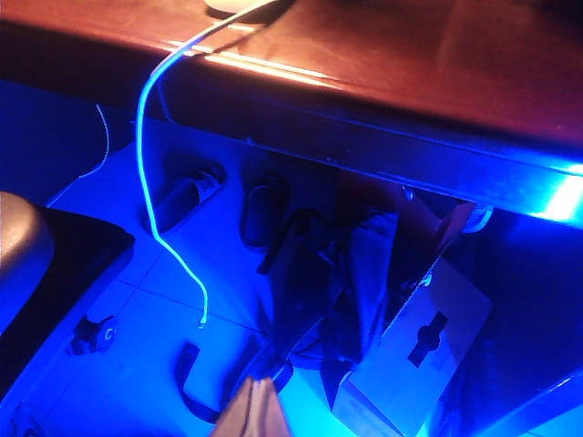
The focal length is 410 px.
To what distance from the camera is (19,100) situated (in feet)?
3.25

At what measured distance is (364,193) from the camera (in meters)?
0.90

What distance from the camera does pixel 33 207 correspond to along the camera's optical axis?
0.28 metres

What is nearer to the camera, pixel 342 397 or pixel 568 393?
pixel 568 393

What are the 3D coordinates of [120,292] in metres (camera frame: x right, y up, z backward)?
(-0.446, -0.183, -1.038)

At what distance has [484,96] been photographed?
25.6 centimetres

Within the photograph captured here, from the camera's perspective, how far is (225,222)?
1204 mm

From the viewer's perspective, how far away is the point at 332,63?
275 mm

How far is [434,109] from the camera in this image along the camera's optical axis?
24.9cm

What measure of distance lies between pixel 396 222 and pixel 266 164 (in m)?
0.66

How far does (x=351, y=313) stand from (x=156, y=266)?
0.62m

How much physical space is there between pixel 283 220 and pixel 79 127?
2.069 feet

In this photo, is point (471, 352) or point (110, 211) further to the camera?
point (110, 211)

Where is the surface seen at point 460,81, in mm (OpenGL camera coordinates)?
(103, 88, -265)

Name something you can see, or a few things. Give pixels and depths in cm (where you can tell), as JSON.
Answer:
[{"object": "floor", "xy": [118, 383], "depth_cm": 90.3}, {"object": "glowing cable", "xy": [145, 182]}]

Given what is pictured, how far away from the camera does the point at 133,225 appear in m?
1.17

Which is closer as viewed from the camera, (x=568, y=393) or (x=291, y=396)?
(x=568, y=393)

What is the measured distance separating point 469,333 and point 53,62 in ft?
2.49
